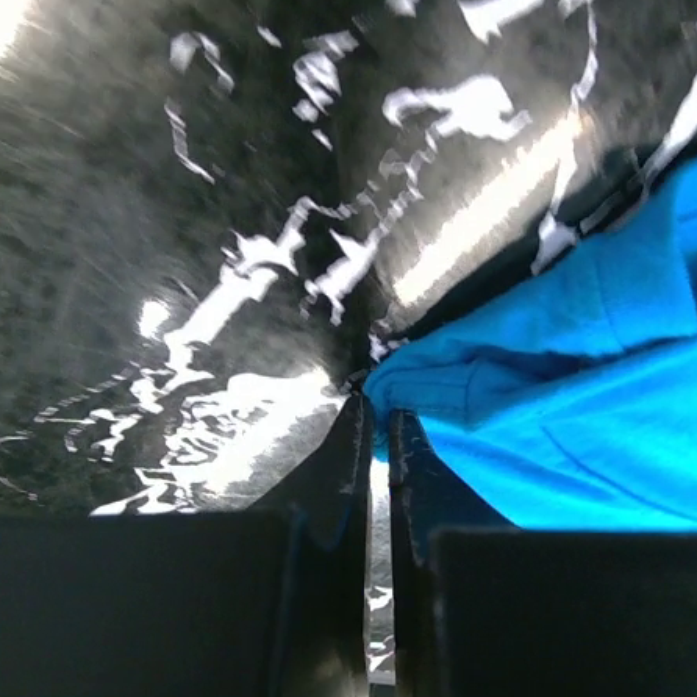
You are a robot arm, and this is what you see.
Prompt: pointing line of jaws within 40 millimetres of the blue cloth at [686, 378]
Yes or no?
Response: No

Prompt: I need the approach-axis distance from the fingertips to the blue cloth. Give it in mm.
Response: The fingertips would come level with the blue cloth after a forward move of 6 millimetres.

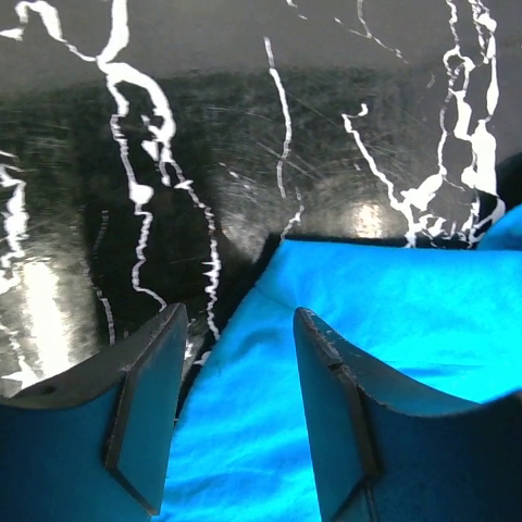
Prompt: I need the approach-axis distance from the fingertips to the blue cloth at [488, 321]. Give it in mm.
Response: The fingertips would come level with the blue cloth after a forward move of 11 millimetres.

